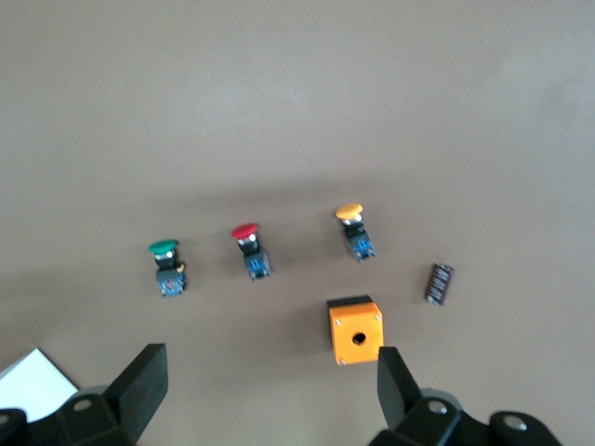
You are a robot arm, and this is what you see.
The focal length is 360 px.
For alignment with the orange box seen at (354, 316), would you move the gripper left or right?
Right

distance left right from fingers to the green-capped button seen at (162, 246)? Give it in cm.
18.4cm to the left

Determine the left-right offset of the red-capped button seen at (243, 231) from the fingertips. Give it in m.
0.067m to the left

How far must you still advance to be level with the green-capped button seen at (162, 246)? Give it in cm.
Roughly 35.5cm

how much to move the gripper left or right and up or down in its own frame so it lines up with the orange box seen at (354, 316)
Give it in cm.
9.4cm to the right / 11.6cm down

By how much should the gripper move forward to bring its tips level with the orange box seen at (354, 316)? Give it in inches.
Roughly 13.8in

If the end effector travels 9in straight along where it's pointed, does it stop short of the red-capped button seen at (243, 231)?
Yes

